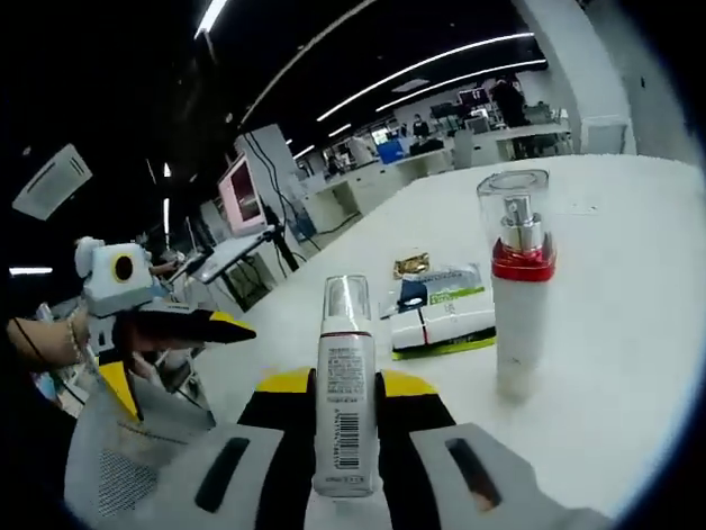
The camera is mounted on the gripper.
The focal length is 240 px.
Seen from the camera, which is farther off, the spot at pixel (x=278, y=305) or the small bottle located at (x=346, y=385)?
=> The spot at pixel (x=278, y=305), I'd say.
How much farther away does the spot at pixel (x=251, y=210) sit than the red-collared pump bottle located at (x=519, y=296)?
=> Around 58.6 cm, I think.
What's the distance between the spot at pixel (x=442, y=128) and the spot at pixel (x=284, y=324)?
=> Looks like 591.1 cm.
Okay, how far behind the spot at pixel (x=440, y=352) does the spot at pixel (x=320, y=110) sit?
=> 445.3 cm.
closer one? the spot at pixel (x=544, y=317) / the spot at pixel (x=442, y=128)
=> The spot at pixel (x=544, y=317), by the look of it.
